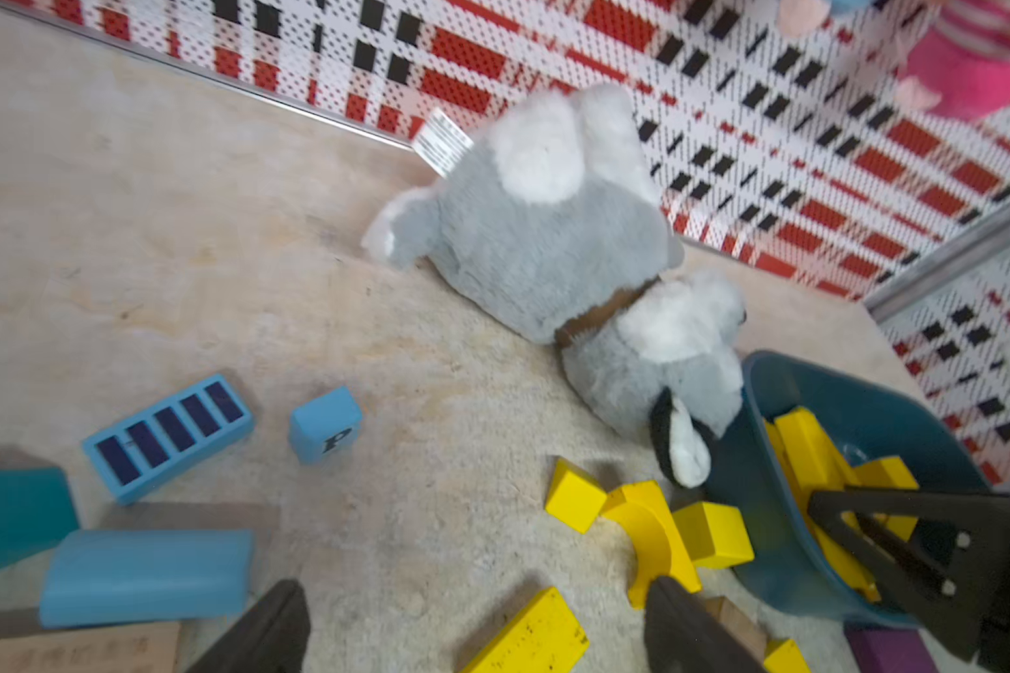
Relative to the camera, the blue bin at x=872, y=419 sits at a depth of 38.2 cm.
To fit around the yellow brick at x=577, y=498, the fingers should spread 3.3 cm.
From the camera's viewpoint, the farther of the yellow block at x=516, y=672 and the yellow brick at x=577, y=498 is the yellow brick.
